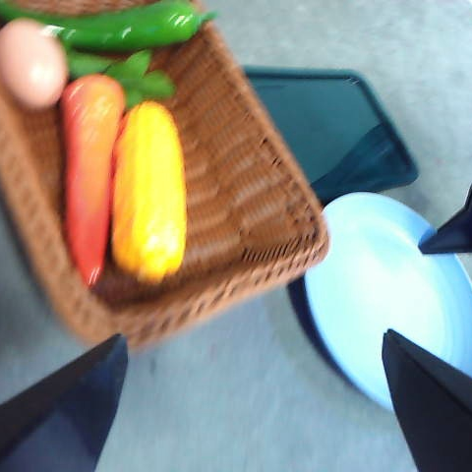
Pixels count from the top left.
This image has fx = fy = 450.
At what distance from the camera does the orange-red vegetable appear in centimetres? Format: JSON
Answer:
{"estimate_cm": 28.9}
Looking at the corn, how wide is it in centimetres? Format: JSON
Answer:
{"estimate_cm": 4.6}
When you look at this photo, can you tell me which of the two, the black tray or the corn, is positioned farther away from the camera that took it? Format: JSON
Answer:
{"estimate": "black tray"}
